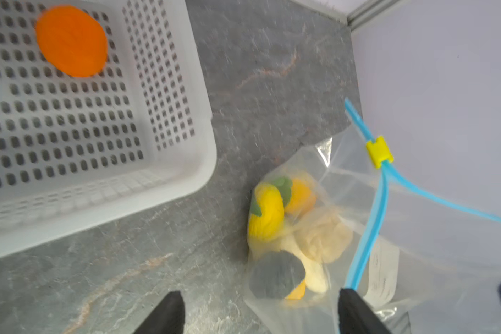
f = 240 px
1. Approach-axis distance from fingertips to the white perforated basket @ (43,152), please. Measure in centimetres. Answer in a sentence.
It's 16.3 centimeters.
2. Relative to where the hand is now, is the white perforated basket @ (43,152) left or right? Answer in a sentence.
I'd say left.
